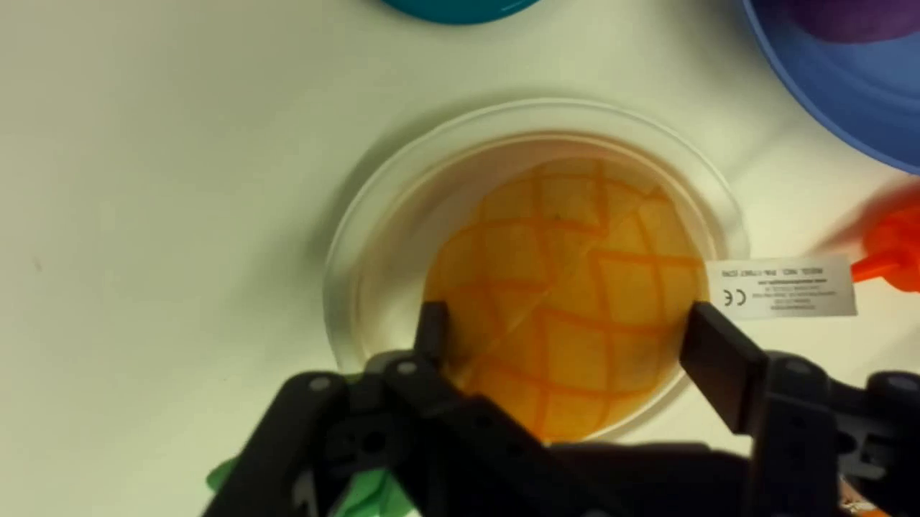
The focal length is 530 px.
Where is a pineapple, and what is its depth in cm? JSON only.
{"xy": [575, 273], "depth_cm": 14.4}
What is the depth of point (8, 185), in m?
0.212
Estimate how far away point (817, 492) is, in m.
0.075
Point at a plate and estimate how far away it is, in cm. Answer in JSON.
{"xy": [546, 115], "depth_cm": 19.0}
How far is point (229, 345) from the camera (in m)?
0.249
